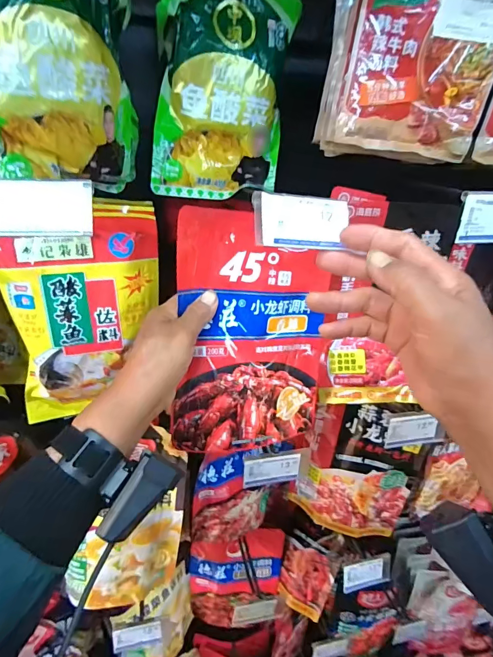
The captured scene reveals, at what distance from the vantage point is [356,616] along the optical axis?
0.843 metres

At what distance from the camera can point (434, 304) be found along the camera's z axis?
23.3 cm

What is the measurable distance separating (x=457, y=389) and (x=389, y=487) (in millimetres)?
410

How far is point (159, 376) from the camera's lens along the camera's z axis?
33.6 centimetres

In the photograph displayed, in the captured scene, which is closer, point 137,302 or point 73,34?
point 73,34

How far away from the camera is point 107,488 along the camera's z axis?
31.4cm

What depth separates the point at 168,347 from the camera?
0.344 m

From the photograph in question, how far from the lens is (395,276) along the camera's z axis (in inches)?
9.86

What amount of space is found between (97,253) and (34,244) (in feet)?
0.185

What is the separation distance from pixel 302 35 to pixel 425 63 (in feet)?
0.909

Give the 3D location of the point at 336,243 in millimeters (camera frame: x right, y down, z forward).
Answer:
(71, -67, 302)

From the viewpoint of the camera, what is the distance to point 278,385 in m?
0.440

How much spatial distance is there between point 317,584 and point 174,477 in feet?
1.888

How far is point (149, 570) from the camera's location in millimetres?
552

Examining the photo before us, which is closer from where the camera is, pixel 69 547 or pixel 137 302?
pixel 69 547

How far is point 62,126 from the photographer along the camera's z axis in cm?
34.1

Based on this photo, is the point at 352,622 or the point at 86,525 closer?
the point at 86,525

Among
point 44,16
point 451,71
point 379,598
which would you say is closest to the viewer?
point 44,16

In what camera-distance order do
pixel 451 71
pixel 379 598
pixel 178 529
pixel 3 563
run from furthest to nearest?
pixel 379 598
pixel 178 529
pixel 451 71
pixel 3 563

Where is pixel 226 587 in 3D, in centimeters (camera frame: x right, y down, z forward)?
(-3.9, 51.1, 75.7)

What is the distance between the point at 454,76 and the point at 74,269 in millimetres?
396

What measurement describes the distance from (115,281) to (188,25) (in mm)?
269

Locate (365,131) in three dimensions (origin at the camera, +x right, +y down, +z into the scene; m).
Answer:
(0.115, -0.190, 0.369)
